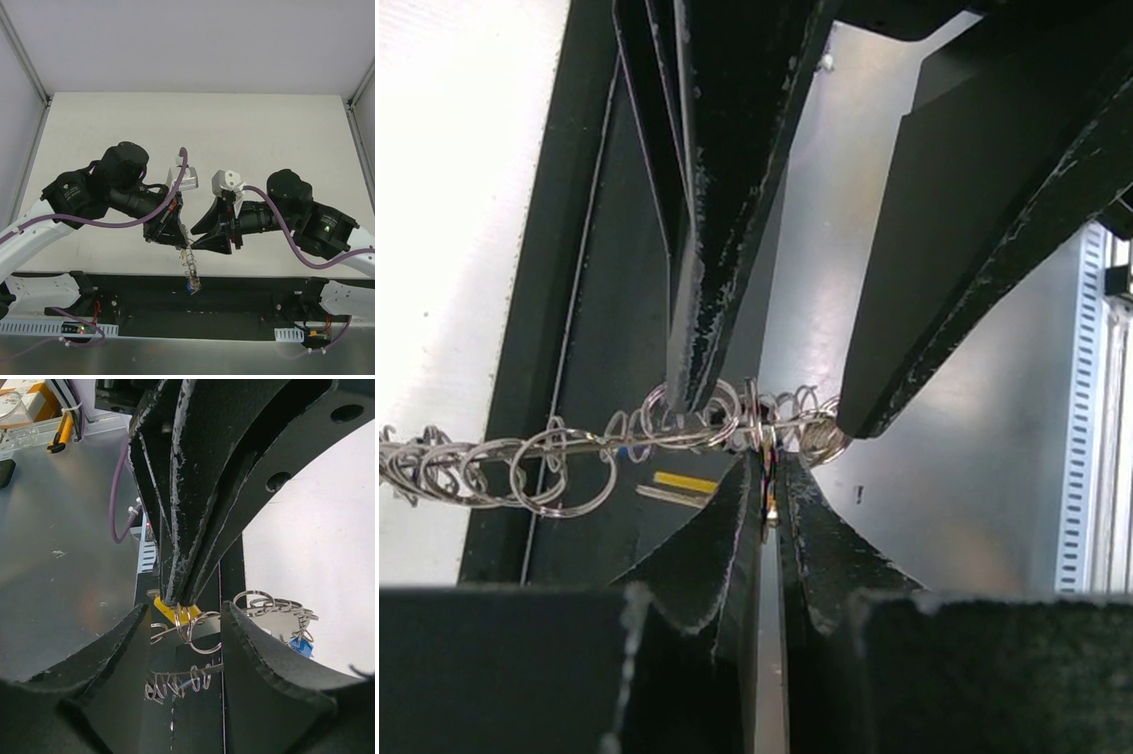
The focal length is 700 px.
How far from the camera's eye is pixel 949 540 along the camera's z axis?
55.0 cm

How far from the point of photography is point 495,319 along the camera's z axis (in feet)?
1.288

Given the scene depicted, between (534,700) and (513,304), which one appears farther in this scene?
(513,304)

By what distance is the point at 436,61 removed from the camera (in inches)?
15.24

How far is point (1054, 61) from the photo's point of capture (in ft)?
0.297

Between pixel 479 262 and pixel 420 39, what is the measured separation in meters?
0.125

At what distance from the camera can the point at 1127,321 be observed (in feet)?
2.259

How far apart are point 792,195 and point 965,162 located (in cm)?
40.1

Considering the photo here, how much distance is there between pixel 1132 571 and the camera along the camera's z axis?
668 millimetres

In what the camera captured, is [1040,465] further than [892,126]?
Yes

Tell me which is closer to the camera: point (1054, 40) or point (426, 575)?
point (1054, 40)

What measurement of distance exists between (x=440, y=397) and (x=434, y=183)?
0.116 m

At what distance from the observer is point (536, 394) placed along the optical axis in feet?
1.316

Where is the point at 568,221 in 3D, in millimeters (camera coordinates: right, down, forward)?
(-111, -93, 418)

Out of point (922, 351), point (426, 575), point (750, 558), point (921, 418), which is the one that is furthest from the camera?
point (921, 418)

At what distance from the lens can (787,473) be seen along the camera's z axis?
127 mm

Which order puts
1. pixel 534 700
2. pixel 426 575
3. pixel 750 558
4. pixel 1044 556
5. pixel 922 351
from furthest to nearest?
1. pixel 1044 556
2. pixel 426 575
3. pixel 922 351
4. pixel 750 558
5. pixel 534 700

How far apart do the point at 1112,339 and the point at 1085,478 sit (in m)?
0.144

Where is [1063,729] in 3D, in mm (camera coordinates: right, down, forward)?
(13, 15, 29)

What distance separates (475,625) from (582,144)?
0.431m

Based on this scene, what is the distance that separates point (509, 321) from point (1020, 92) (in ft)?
1.140

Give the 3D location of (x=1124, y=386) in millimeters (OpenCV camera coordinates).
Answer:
(371, 11, 681)

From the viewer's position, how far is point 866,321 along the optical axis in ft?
0.434
